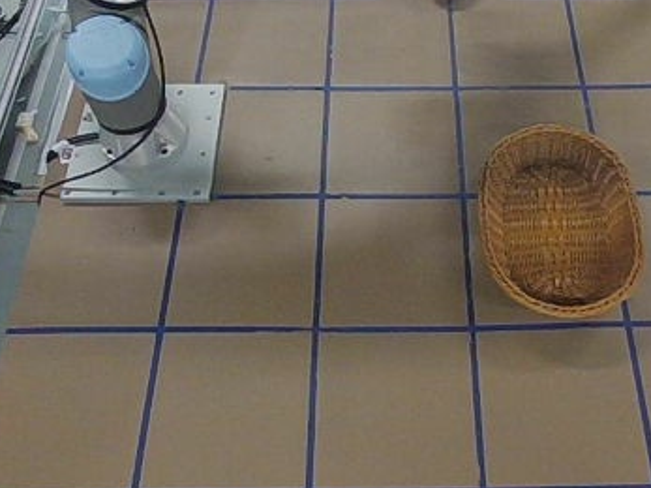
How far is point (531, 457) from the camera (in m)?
0.965
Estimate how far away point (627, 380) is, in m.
1.020
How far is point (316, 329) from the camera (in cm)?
106.0
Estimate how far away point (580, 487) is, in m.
0.947
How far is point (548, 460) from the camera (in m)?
0.962
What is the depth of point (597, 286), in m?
1.075
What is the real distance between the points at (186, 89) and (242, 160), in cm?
19.1
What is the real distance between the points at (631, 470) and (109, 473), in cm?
72.0
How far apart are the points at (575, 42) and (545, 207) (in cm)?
40.2
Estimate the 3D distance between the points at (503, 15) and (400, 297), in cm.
65.2
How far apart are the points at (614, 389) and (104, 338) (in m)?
0.768
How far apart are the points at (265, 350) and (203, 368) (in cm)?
9.4
